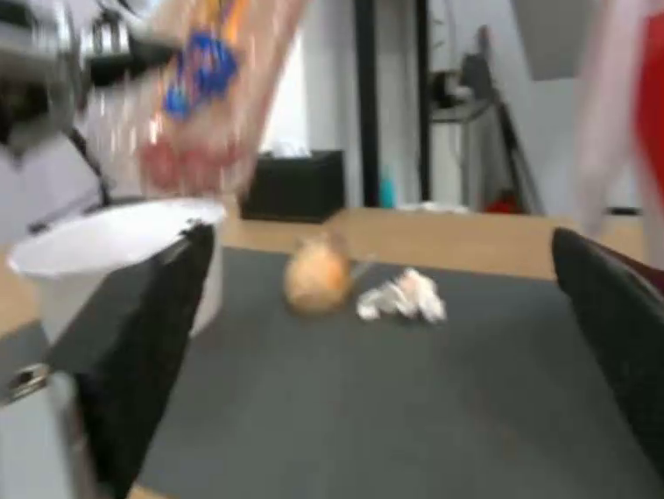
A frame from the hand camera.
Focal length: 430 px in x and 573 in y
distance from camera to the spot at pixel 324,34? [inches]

It's about 40.1 inches away.

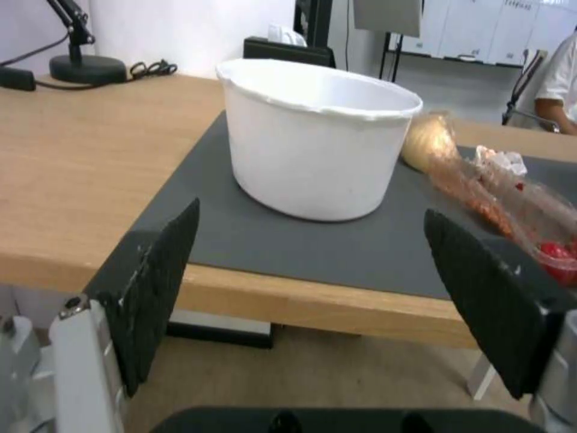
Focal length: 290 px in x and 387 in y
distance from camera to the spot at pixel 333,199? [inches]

It's about 11.5 inches away.

